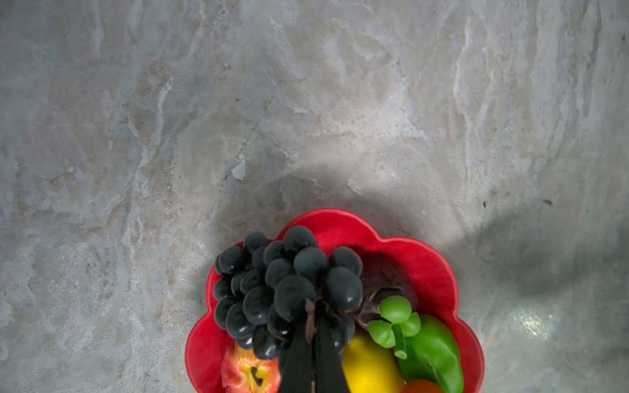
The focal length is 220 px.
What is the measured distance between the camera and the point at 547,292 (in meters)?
0.224

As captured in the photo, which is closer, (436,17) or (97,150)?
(436,17)

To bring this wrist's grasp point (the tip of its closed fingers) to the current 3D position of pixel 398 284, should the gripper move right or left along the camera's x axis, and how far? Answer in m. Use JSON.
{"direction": "right", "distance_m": 0.071}

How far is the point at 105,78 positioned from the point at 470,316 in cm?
45.0

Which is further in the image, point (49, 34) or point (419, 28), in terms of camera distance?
point (49, 34)

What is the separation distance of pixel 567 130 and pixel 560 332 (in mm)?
190

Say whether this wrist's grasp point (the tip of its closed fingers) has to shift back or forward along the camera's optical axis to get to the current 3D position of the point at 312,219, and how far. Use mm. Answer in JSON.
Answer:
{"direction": "forward", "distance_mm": 87}

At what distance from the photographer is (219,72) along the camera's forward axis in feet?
0.738

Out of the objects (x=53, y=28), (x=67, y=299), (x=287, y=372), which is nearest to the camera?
(x=287, y=372)

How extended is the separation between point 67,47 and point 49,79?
38 mm

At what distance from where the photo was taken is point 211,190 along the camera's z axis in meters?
0.236

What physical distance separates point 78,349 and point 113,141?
0.237 m

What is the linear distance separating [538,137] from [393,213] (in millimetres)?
151

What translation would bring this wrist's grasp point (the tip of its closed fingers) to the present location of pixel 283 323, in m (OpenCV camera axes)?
(-0.011, -0.002, 0.002)

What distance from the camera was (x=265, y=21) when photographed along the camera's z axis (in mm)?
218

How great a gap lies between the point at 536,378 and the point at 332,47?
38.4 centimetres

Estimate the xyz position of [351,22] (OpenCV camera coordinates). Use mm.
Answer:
(40, -163, 213)

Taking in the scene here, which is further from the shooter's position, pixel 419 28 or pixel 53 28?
pixel 53 28

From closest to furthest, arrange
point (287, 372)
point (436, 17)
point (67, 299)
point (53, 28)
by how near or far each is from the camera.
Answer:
point (287, 372) < point (436, 17) < point (53, 28) < point (67, 299)

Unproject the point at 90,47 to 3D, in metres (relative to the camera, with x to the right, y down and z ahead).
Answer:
(-0.229, -0.152, 0.231)

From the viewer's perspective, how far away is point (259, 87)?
22.4cm

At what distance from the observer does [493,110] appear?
0.696ft

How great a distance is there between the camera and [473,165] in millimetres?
218

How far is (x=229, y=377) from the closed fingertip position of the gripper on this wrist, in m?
0.123

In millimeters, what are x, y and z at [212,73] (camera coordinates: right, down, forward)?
(-99, -123, 226)

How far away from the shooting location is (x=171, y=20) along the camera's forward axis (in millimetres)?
223

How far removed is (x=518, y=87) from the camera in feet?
0.686
